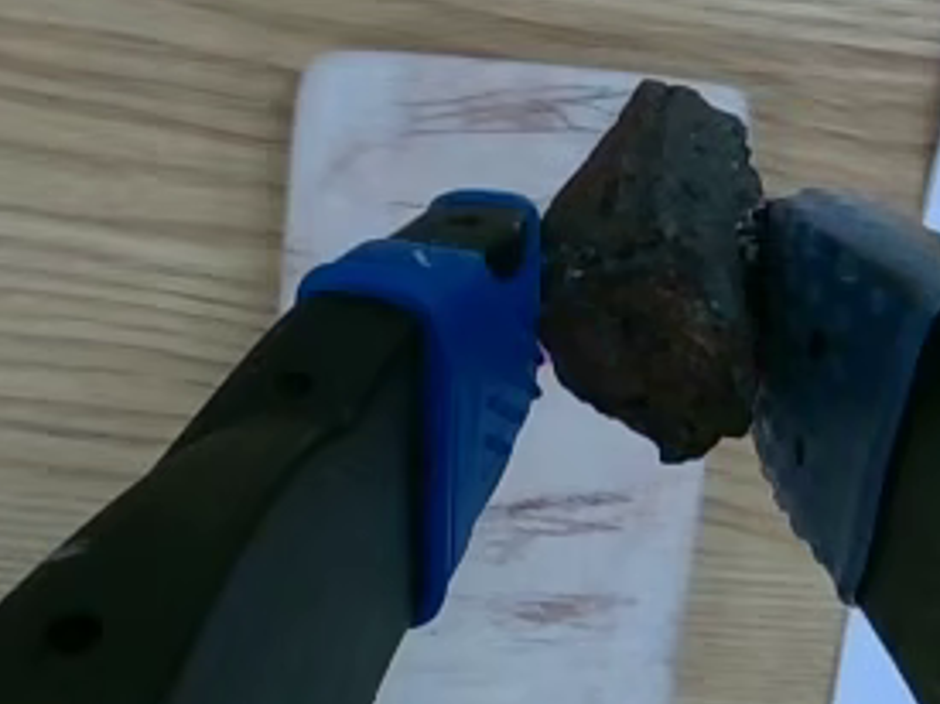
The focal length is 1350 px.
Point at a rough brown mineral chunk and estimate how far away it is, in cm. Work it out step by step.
Pixel: (647, 329)
Edge pixels: (647, 435), (654, 83)
Span in pixels = sqrt((654 - 647)**2 + (435 - 83)**2) = 352 px
Real span ~ 3.4 cm
Depth = focal length * real span / span in pixels = 1350 * 3.4 / 352 = 13.0 cm
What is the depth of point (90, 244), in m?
0.193
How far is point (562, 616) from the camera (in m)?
0.195
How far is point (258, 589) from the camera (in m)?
0.082
